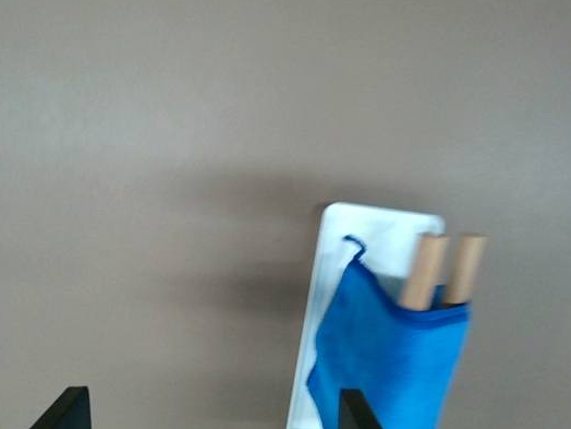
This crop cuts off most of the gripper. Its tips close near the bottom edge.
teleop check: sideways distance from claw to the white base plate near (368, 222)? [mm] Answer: right 124 millimetres
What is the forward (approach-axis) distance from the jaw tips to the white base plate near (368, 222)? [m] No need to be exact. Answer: roughly 0.22 metres
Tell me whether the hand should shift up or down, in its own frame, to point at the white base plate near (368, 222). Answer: up
